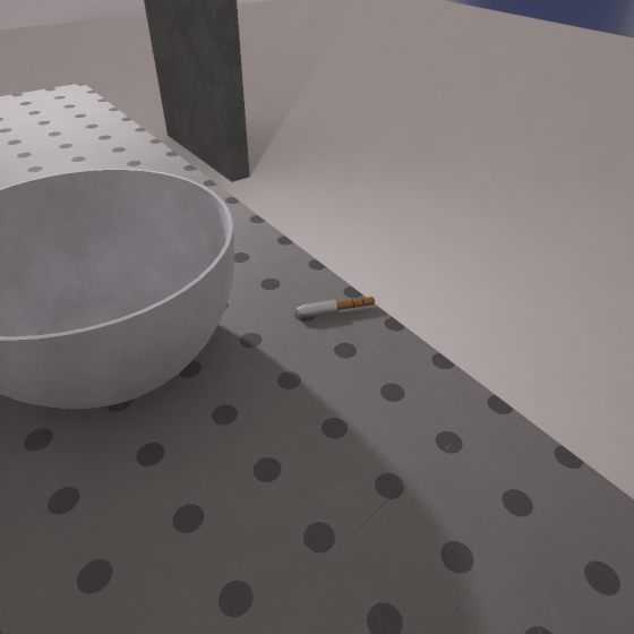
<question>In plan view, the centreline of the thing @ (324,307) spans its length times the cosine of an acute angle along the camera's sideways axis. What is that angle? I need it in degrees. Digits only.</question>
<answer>14</answer>
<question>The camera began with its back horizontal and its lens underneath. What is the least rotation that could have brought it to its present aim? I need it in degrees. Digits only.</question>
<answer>50</answer>
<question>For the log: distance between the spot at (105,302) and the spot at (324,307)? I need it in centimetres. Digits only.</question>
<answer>16</answer>
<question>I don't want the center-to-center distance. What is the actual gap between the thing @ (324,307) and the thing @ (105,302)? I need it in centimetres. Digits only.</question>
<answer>6</answer>
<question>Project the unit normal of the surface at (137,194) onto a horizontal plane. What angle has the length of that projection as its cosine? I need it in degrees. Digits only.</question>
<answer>5</answer>
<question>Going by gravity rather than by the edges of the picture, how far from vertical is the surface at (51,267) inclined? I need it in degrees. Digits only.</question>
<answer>29</answer>
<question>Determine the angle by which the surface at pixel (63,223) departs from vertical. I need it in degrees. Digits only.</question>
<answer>12</answer>
